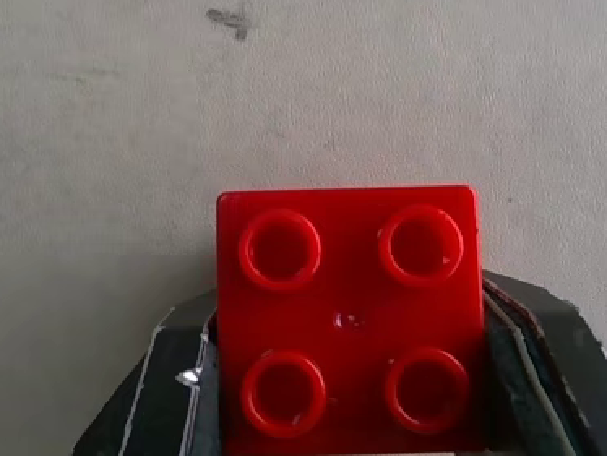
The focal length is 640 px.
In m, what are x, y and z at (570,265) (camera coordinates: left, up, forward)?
(-0.045, -0.006, 0.109)

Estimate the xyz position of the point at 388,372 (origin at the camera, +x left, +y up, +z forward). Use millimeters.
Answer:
(-10, -16, 72)

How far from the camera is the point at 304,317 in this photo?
0.244 ft

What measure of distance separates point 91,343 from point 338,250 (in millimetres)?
51

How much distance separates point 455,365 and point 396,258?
1.4 cm

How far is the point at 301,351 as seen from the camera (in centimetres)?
7.4

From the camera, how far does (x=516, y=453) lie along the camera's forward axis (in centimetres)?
6.3

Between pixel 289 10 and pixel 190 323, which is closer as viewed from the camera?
pixel 190 323

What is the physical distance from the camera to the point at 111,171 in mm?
110

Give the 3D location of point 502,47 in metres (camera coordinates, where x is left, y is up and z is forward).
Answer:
(-0.036, 0.033, 0.117)

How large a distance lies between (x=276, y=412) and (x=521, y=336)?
30 mm

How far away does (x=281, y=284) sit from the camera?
2.88 inches

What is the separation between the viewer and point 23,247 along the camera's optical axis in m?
0.11

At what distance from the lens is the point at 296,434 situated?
71 mm

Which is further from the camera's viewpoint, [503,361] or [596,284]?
[596,284]

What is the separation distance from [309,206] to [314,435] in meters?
0.03

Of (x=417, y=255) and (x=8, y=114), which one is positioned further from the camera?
(x=8, y=114)

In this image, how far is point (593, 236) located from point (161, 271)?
74 millimetres

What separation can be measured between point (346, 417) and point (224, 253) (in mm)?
23

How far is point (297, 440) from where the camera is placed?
0.07m

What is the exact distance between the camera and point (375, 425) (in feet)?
0.24
